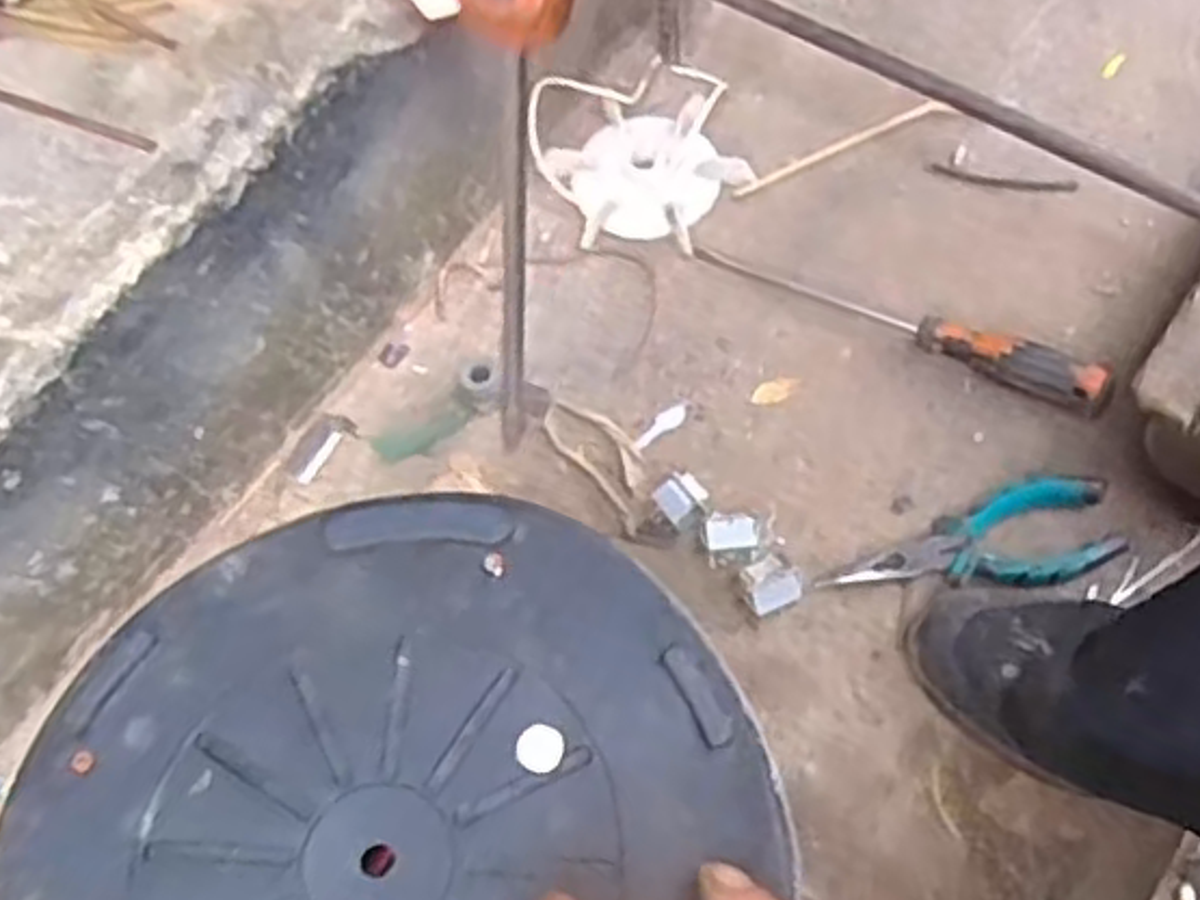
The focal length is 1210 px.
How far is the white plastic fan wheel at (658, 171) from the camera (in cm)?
75.6
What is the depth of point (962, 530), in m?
0.629
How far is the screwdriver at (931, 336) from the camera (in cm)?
69.4
